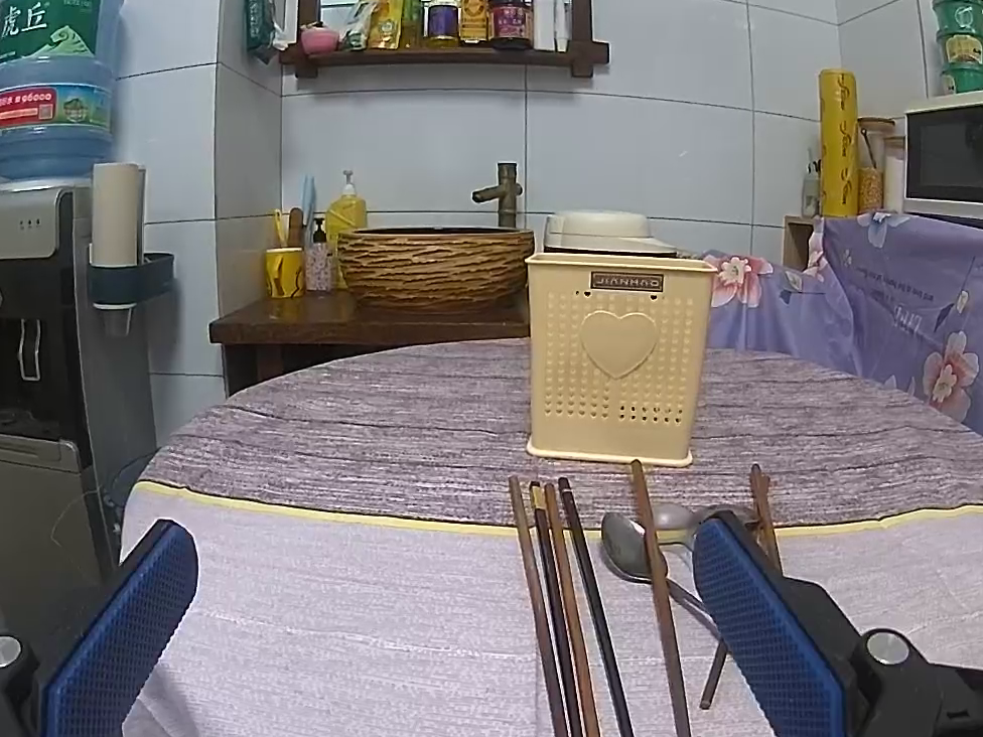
Q: Quick check: is the cream perforated utensil holder at (619, 325) less than 12 inches wide? Format: JSON
A: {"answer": true}
Q: To get the cream perforated utensil holder at (619, 325) onto the chopstick at (642, 488), is the required image direction down or up? Format: JSON
A: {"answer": "down"}
Q: camera fixed. does the chopstick at (642, 488) move left or right to get centred horizontally? Format: JSON
A: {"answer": "left"}
